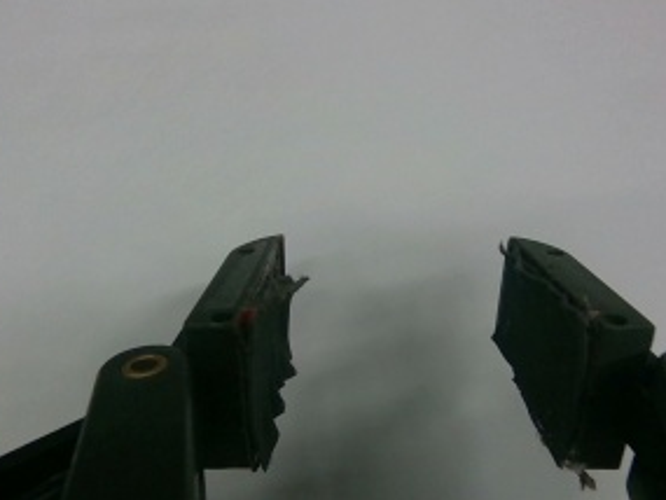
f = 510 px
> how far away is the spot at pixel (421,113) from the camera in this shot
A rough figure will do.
17 centimeters
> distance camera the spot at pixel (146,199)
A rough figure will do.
15 centimeters
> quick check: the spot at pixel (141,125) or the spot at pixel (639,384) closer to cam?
the spot at pixel (639,384)
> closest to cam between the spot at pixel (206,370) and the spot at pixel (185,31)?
the spot at pixel (206,370)
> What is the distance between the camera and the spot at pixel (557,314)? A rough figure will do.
8 centimeters
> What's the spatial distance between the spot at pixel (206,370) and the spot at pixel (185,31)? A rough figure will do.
16 centimeters
